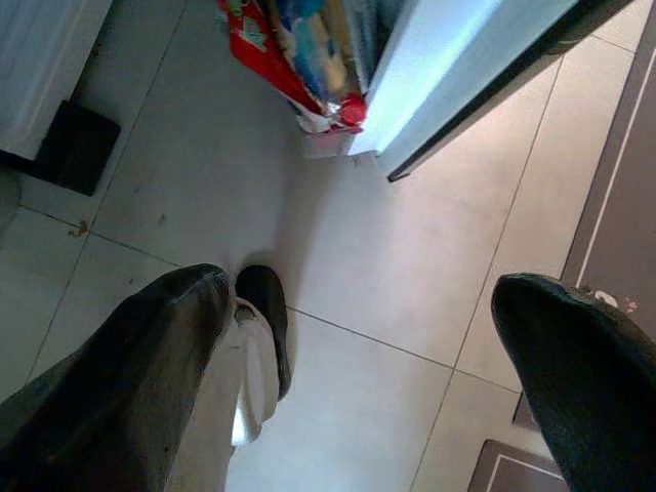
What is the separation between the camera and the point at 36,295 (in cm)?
60.2

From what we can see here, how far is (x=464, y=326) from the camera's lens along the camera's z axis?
2.127ft

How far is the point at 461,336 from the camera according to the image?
648mm

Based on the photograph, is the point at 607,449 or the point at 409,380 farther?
the point at 409,380

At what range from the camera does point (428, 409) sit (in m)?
0.65

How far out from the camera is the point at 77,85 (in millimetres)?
619

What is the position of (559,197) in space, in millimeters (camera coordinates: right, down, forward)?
(386, -71, 673)

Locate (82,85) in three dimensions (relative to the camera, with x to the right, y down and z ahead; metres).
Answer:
(-0.365, -0.233, 0.620)

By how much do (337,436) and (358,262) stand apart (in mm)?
274

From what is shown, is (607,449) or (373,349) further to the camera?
(373,349)

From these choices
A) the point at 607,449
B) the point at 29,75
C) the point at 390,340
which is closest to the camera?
the point at 607,449

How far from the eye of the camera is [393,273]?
641mm

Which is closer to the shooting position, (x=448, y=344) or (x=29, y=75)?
(x=29, y=75)

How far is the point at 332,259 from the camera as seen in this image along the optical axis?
63.4cm

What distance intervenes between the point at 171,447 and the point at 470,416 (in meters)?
0.68

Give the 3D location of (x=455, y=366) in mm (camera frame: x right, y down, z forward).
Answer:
(207, 200, 650)

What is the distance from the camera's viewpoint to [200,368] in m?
0.09

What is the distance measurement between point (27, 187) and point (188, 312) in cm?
68.6

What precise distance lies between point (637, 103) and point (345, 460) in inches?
29.39

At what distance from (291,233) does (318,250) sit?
4.8 centimetres

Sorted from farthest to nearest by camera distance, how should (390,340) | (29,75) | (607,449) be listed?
(390,340)
(29,75)
(607,449)

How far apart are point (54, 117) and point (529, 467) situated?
2.917 feet

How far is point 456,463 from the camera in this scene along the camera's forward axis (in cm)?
65.2
